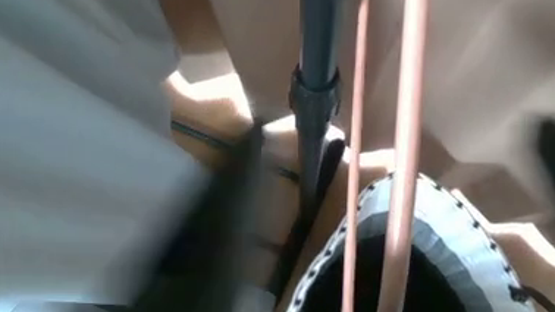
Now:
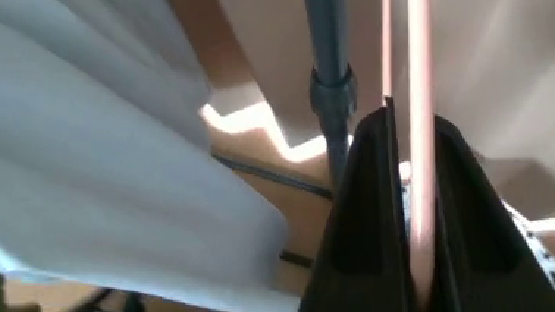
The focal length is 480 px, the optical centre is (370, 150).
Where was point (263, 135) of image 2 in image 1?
[229, 105]
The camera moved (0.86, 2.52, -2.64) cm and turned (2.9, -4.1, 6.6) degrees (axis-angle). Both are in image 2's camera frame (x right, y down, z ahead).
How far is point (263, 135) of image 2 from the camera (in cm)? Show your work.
In image 1: (229, 105)
Lens distortion: small
Corrected for the turn = (229, 105) rotated by (-2.9, 4.1, -6.6) degrees = (263, 144)
Disparity in y = 144 - 135 = 9 px, too small to triangulate
Depth by eye ≈ 115.4 cm
